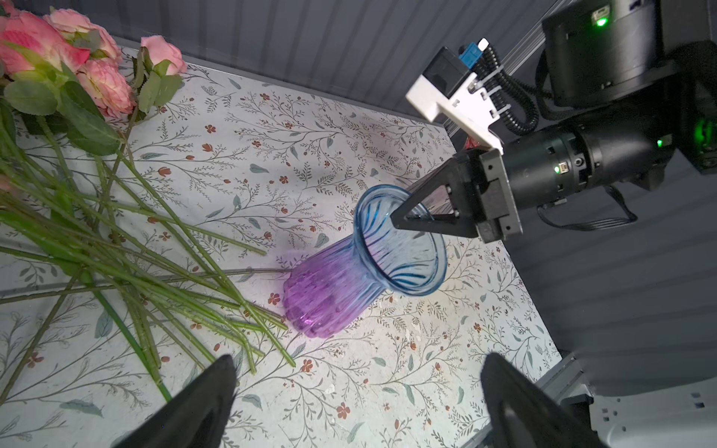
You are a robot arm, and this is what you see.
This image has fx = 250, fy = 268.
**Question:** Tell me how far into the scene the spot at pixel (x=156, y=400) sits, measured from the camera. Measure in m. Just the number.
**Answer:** 0.259

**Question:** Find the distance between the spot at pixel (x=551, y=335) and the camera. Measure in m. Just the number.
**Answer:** 0.686

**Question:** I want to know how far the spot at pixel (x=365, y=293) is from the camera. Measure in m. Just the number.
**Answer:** 0.258

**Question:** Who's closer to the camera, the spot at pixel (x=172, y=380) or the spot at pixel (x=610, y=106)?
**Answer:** spot at pixel (x=610, y=106)

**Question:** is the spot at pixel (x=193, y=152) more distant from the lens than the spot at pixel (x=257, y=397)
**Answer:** Yes.

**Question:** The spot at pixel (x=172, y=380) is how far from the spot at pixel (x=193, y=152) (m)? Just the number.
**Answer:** 0.298

